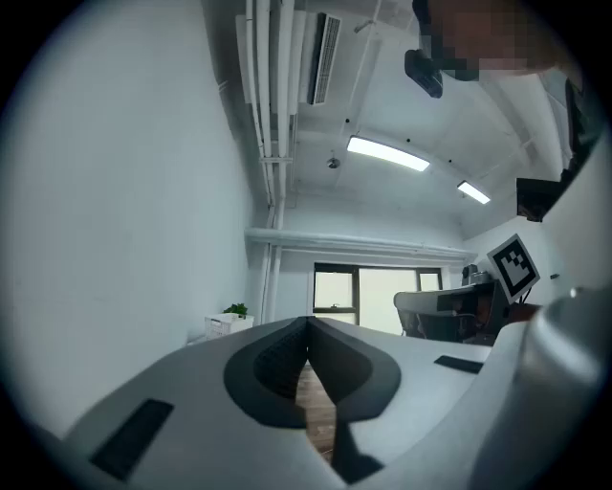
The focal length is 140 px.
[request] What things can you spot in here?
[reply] Dark gripper jaws, a green plant, white pipes, ceiling lights, a window, a chair, a black-and-white marker and part of a person.
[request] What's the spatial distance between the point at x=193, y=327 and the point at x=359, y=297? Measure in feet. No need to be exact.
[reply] approx 9 feet
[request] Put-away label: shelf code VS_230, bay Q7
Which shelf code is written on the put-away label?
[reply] VS_230
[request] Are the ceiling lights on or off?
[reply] They're on
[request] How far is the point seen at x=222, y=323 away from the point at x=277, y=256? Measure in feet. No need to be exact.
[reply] Looks like 5 feet.
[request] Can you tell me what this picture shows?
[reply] A fisheye view from a gripper with dark jaws looks across a white-walled room with ceiling lights, pipes, a window and a person's blurred face near the top.
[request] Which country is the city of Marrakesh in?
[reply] Morocco
